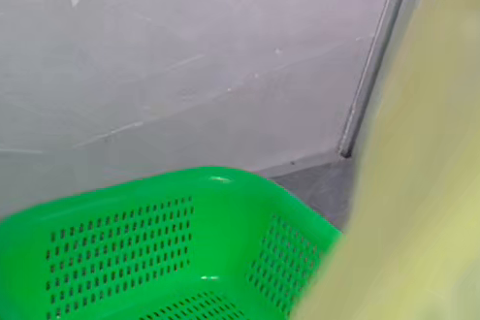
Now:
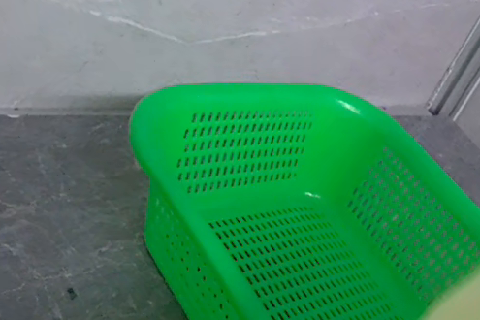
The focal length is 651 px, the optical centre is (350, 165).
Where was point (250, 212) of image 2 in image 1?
[144, 313]
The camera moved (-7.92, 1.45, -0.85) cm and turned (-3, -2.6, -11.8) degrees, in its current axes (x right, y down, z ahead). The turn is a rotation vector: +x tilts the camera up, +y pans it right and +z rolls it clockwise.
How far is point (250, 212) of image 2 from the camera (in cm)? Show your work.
In image 1: (144, 313)
Lens distortion: small, but non-square pixels can throw off triangulation
Depth: about 56.7 cm
